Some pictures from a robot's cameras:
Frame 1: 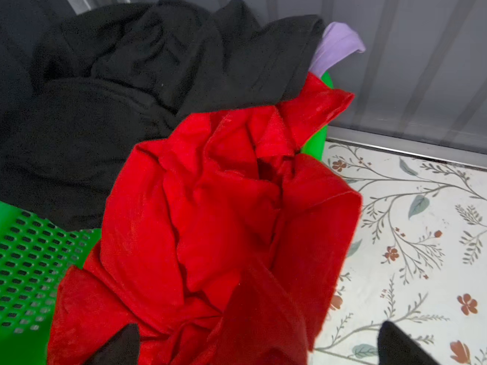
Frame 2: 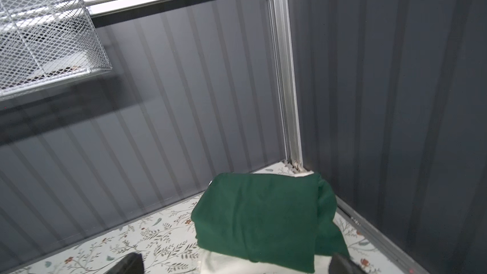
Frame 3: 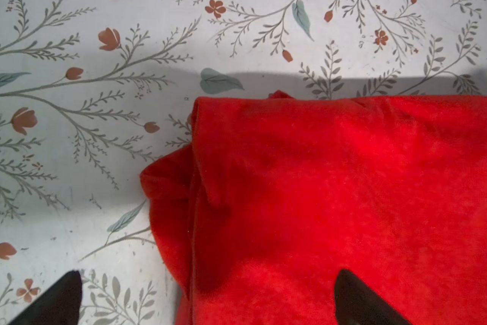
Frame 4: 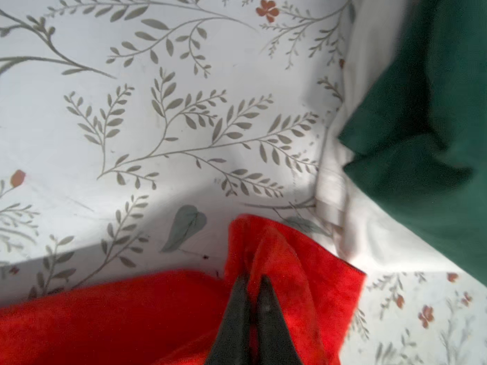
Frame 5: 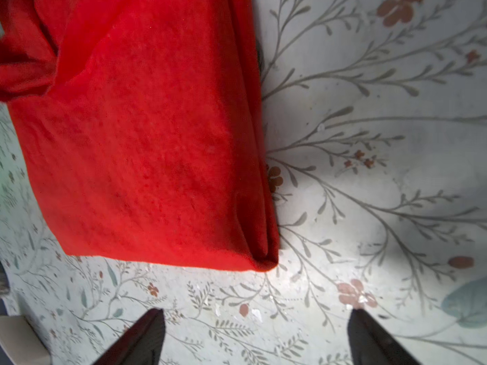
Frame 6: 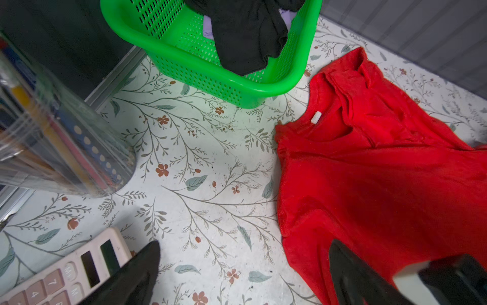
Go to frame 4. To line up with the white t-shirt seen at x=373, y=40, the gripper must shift right.
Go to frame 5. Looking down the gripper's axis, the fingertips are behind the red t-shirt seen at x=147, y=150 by 75 millimeters.
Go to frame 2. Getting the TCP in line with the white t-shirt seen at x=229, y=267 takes 10 millimeters left and 218 millimeters down.
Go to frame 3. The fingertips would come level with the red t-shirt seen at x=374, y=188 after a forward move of 61 millimeters.
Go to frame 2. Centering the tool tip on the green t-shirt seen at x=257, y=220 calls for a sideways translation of 37 millimeters right.
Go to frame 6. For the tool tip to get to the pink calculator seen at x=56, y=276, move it 191 millimeters left, 97 millimeters down and 45 millimeters forward.
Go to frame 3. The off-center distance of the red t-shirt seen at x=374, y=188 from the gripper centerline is 101 millimeters right.
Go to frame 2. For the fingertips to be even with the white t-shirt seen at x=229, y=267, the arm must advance 146 millimeters.
